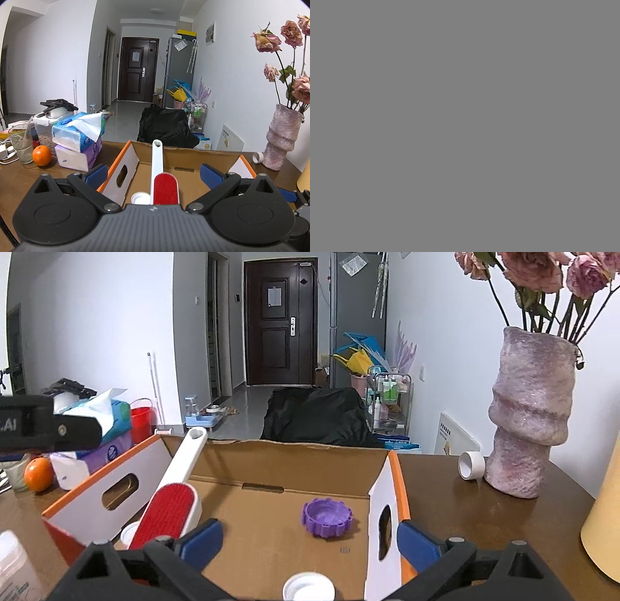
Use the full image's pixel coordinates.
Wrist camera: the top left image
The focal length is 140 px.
The actual distance between the surface at x=274, y=139 and the red-and-white lint brush at x=165, y=187 is close to 43.6cm.
The camera is separated from the cardboard box at x=193, y=158 by 39.0cm.
The direct distance between the white cap at x=139, y=197 and the cardboard box at x=193, y=158 works out to 18.6cm.
